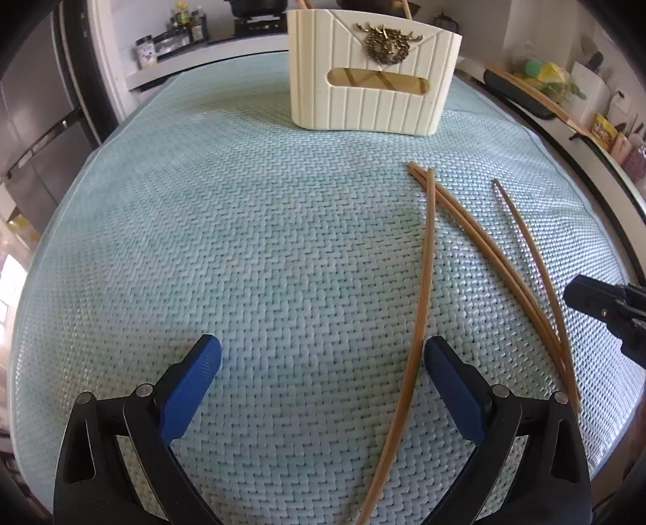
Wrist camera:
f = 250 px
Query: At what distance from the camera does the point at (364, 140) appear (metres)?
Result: 0.207 metres
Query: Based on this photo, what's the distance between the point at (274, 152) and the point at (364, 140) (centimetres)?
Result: 8.3 centimetres
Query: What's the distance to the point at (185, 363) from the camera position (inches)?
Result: 3.2 inches
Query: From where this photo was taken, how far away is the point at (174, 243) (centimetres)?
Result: 14.7 centimetres
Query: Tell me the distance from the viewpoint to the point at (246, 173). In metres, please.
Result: 0.183 metres
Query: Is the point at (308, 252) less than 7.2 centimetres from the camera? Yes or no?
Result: no
